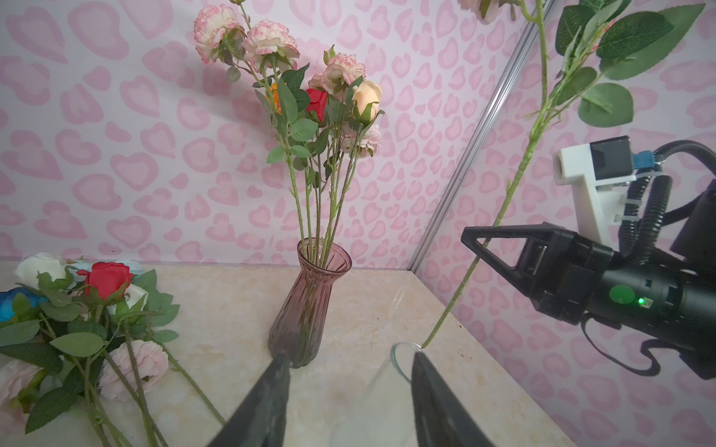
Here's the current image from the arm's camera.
How far would I have to move to get from the surface at x=434, y=236 to the surface at x=155, y=176 in a straight line? Estimated: 0.884 m.
What's the camera depth reading for the surface at x=103, y=332? Close to 0.329 m.
Under 1 m from the camera, the surface at x=189, y=176? Yes.
Give me the range from the camera to the surface at x=428, y=405. About 0.075 m from the camera.
